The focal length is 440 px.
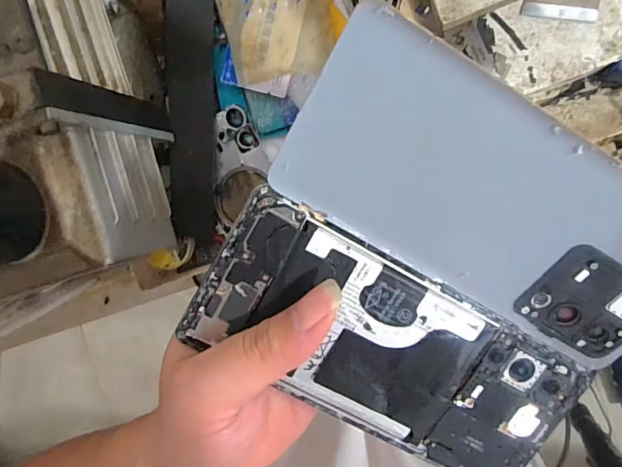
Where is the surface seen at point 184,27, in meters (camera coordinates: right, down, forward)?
(-0.096, -0.158, 0.346)

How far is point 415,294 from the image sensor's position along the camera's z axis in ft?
0.580

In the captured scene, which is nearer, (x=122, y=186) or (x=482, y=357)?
(x=482, y=357)

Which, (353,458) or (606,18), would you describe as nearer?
(606,18)

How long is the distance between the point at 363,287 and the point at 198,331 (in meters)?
0.069

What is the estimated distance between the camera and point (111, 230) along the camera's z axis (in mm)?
264

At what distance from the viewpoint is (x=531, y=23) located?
0.238 m

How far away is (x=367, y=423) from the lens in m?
0.192

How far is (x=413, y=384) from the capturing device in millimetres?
187

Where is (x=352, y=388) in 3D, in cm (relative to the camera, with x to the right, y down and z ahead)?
(1.8, 6.5, 18.7)

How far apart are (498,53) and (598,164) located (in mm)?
129

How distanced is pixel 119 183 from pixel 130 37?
0.506 ft

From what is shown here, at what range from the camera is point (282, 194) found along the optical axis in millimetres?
168

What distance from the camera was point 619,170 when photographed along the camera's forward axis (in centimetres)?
14.0

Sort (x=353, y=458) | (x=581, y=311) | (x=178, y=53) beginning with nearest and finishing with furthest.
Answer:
(x=581, y=311), (x=353, y=458), (x=178, y=53)

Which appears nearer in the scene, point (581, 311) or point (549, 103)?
point (581, 311)

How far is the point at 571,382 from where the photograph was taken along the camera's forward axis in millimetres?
186

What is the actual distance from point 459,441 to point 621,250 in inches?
4.15

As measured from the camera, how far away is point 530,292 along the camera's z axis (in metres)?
0.172

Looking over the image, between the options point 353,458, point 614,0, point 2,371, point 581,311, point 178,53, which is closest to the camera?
point 581,311

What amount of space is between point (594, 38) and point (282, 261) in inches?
8.29

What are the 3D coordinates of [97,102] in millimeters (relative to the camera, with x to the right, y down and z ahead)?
(-134, -82, 289)
